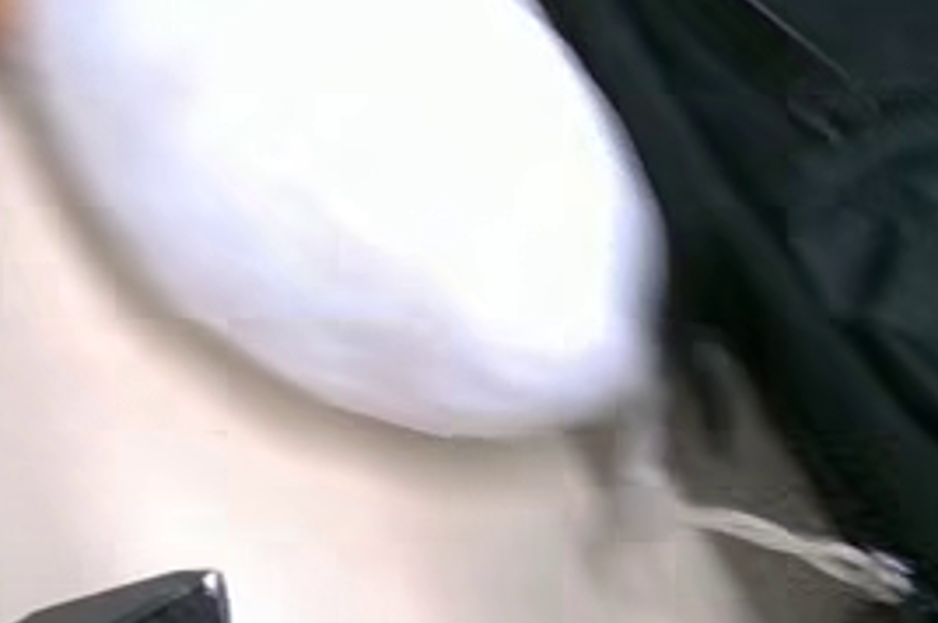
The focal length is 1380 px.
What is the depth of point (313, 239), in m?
0.164
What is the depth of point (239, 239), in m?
0.163
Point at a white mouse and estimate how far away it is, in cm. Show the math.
Position in the image: (334, 131)
Opposite edges: (155, 288), (544, 20)
Apparent size = √((544 − 155)² + (288 − 20)²) = 472 px
Physical size ≈ 5.9 cm
Depth = focal length × physical size / apparent size = 1380 × 5.9 / 472 = 17.3 cm
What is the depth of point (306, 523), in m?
0.156
